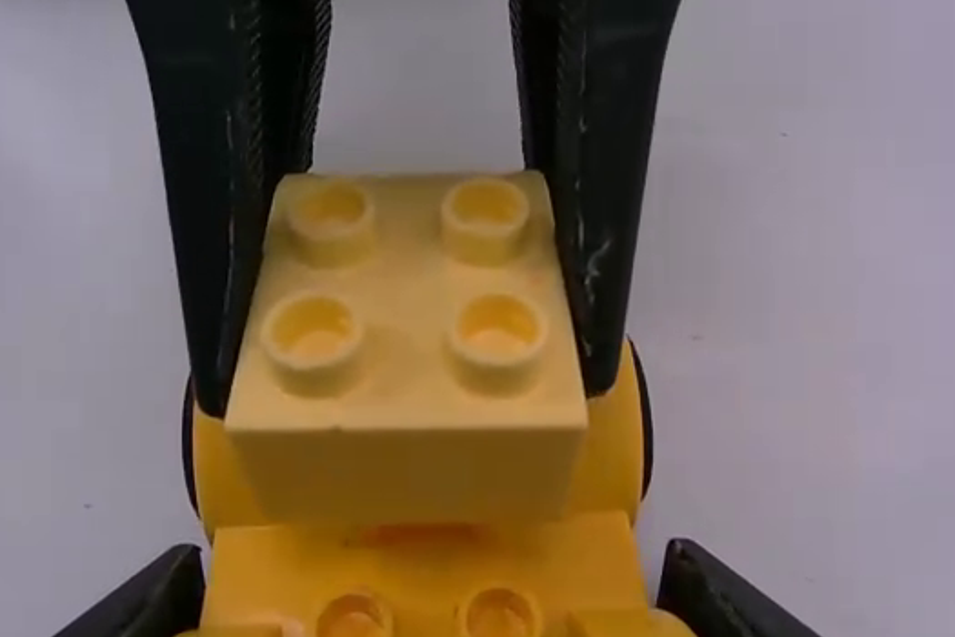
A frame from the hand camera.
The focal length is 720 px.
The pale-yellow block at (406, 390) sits 0.04 m from the gripper's fingertips.
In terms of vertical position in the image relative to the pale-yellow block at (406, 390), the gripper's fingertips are further down.
